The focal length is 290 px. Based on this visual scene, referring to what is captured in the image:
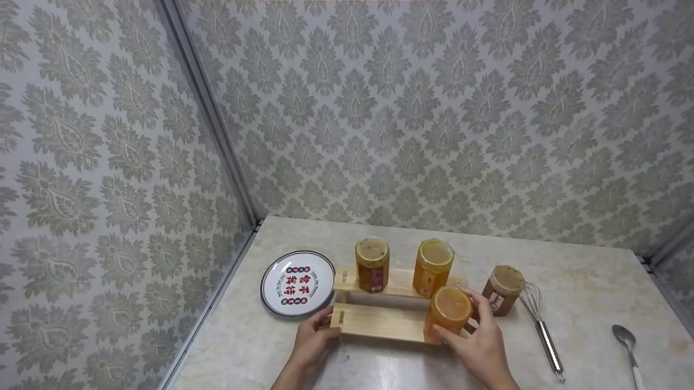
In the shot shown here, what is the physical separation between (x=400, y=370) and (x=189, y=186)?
2.106 feet

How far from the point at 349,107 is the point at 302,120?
0.128 m

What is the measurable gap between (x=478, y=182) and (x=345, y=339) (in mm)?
510

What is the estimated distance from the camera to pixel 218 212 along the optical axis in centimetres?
81.8

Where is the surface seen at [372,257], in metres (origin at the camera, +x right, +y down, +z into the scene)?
(0.038, 0.119, 0.549)

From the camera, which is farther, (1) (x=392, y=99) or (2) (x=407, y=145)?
(2) (x=407, y=145)

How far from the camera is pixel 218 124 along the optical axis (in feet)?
2.462

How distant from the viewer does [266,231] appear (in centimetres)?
92.4

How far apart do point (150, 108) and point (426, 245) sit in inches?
24.34

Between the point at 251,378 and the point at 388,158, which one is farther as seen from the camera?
the point at 388,158

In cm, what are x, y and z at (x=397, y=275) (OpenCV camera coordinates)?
(10.4, 18.4, 65.6)

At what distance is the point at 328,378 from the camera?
1.964 feet

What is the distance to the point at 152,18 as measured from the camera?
0.561 meters

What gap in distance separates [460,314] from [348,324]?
25.2 centimetres

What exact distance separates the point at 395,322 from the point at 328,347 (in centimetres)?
16.2

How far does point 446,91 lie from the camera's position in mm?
604

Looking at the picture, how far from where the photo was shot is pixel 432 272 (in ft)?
1.789

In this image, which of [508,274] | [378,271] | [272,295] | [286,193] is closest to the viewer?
[378,271]

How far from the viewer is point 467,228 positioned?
862 mm

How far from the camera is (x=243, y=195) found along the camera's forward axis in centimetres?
90.9

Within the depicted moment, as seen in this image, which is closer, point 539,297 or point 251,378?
point 251,378

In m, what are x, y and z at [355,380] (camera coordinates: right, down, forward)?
(0.007, 0.386, 0.596)

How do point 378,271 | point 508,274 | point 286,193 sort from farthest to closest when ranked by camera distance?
point 286,193 > point 508,274 > point 378,271
